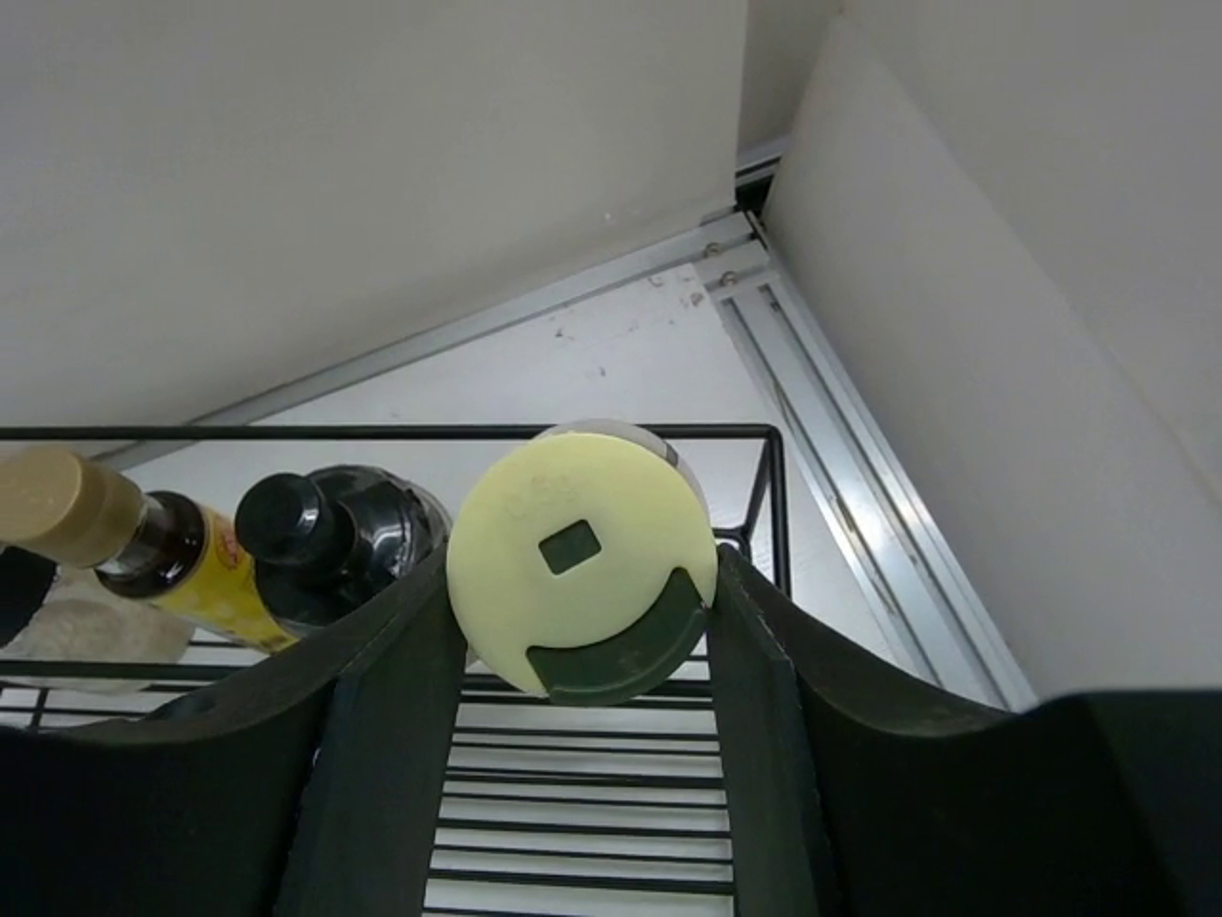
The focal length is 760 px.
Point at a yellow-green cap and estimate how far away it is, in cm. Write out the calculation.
Pixel: (69, 511)
Edge pixels: (46, 556), (82, 459)
Span in the image = sqrt((82 - 46)^2 + (556 - 459)^2) = 103 px
Actual span: about 2.7 cm
Distance from the camera = focal length * actual span / span in the image = 760 * 2.7 / 103 = 19.9 cm
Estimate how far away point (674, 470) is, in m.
0.126
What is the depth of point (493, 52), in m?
0.401
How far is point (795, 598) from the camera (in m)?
0.467
